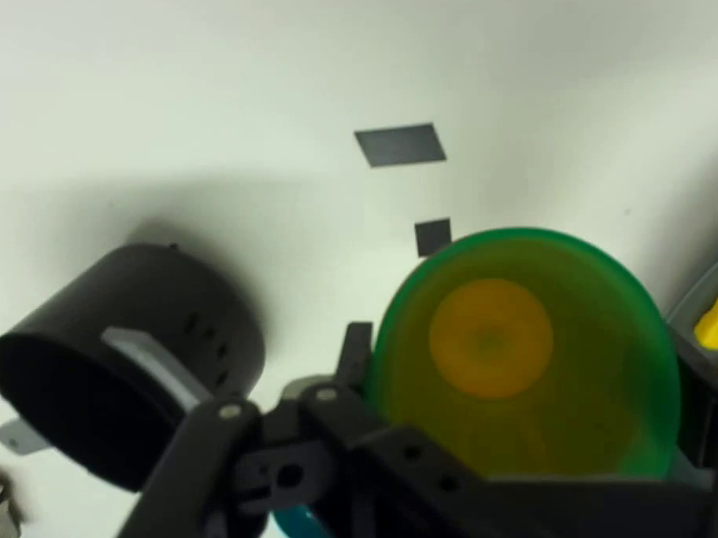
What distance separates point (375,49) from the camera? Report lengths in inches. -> 9.5 in
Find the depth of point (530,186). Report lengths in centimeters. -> 25.4 cm
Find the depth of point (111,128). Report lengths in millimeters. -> 298 mm
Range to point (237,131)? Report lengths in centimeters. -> 28.0 cm
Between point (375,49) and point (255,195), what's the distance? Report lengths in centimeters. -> 9.7 cm
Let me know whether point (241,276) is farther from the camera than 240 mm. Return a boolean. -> true
